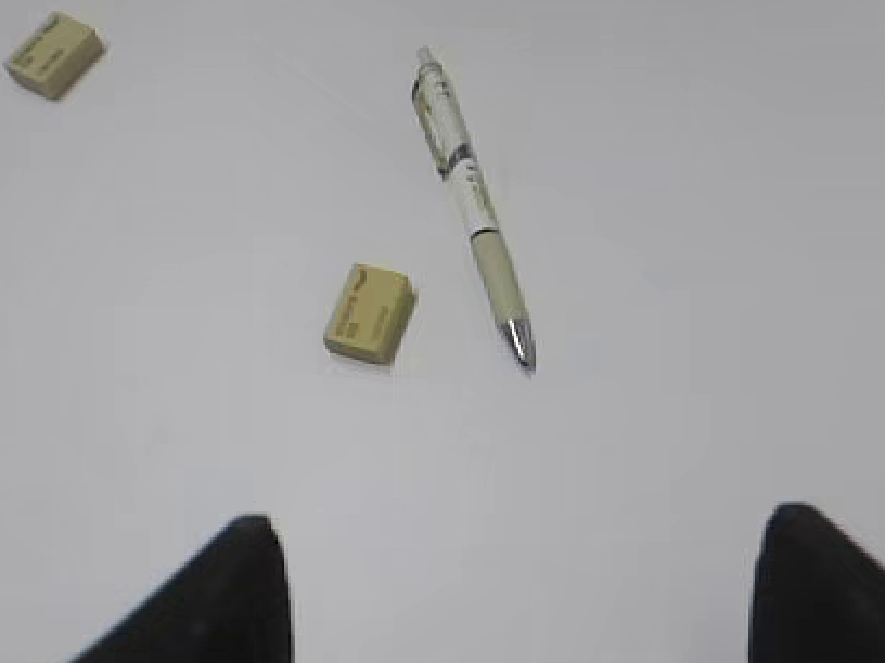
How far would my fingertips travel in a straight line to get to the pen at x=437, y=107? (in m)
0.320 meters

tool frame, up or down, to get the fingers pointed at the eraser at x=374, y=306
down

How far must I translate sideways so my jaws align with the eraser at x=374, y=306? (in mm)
48 millimeters to the left

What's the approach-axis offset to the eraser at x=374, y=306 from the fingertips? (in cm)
24.8 centimeters

